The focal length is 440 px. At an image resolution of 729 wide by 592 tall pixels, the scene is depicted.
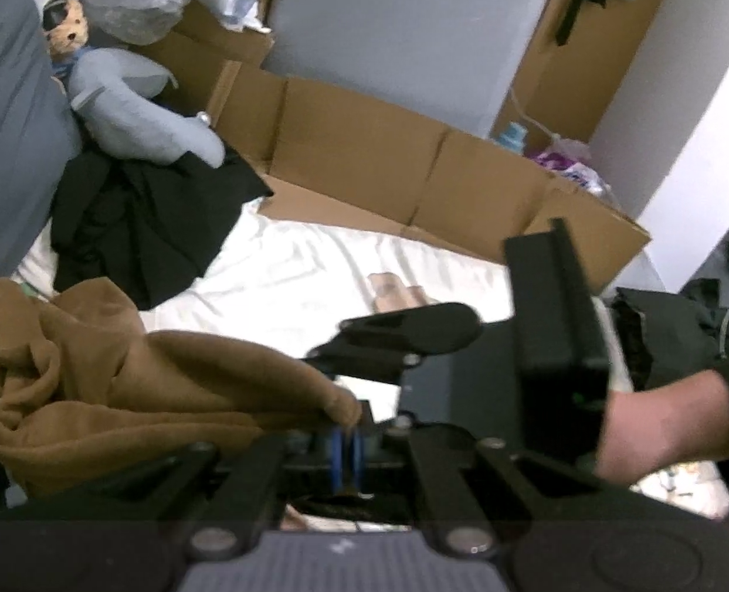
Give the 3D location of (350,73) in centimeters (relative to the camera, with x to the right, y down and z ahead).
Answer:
(-2.2, -39.8, 70.4)

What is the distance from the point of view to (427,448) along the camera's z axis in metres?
0.09

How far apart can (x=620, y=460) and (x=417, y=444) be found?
18.3cm

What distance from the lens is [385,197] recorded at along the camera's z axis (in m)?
0.84

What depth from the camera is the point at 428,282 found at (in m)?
0.71

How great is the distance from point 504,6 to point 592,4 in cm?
32.8

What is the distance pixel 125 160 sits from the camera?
0.52m

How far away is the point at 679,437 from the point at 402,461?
223 mm

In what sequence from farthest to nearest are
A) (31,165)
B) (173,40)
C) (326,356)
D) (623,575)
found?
(173,40), (31,165), (326,356), (623,575)

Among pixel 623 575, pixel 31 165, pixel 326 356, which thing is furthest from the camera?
pixel 31 165

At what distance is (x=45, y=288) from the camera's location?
1.521ft

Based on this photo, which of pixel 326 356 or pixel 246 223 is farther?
pixel 246 223

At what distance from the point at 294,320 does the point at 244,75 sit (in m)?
0.46

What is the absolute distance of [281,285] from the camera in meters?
0.60

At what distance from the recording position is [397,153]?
764 millimetres

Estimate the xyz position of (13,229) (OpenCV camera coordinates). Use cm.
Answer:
(-45.2, -8.9, 42.0)

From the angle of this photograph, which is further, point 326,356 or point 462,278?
point 462,278

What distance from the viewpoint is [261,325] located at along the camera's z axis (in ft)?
1.82

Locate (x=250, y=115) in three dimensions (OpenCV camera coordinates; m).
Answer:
(-0.211, -0.339, 0.743)

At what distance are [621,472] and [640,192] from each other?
2.263 ft

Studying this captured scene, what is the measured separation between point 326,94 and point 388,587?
0.77 m

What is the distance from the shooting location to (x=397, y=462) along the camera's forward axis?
9.4cm
